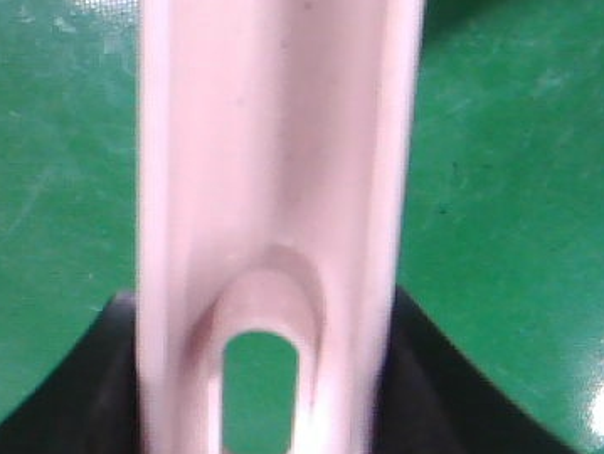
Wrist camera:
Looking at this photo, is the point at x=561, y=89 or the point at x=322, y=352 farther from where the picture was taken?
The point at x=561, y=89 is more distant.
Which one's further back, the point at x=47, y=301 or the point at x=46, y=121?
The point at x=47, y=301 is deeper.
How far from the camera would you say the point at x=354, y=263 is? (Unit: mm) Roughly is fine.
109 mm or so.
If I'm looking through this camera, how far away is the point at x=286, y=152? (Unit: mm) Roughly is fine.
114 mm from the camera.
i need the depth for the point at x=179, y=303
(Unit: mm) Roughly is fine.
I'd say 108 mm.
